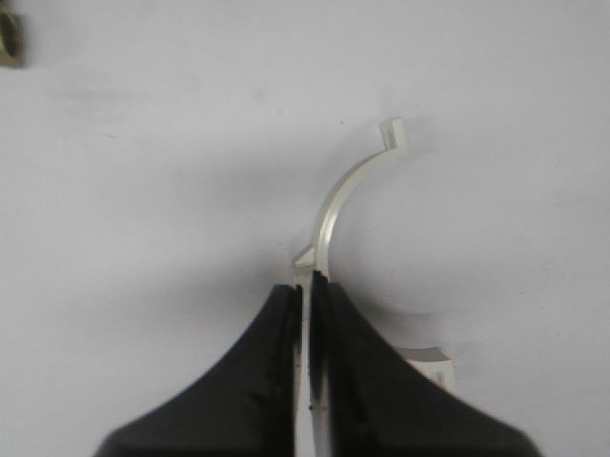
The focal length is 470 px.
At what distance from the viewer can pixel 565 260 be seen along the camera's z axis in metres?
0.275

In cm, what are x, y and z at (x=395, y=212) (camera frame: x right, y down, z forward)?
(5.0, 0.3, 26.2)

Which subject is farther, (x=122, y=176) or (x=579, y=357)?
(x=579, y=357)

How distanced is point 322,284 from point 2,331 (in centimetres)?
20.1

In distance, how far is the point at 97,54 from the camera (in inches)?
9.48

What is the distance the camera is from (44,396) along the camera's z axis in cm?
24.2

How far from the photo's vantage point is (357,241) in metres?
0.260

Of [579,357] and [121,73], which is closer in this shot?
[121,73]

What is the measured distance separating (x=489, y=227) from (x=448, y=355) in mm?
77

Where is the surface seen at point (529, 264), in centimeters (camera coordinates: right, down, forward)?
(12.9, 3.3, 27.2)

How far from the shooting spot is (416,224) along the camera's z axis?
26.4 cm

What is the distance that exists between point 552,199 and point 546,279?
0.047 meters

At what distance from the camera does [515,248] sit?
271 mm

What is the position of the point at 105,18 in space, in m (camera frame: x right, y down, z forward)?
(-0.102, -0.097, 0.241)

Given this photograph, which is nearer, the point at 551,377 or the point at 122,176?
the point at 122,176

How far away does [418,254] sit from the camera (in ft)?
0.867

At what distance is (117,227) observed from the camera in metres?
0.244

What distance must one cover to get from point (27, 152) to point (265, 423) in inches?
9.07

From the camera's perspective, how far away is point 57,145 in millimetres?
240

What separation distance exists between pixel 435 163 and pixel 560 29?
0.107 metres

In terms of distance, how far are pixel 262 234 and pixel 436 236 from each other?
98mm
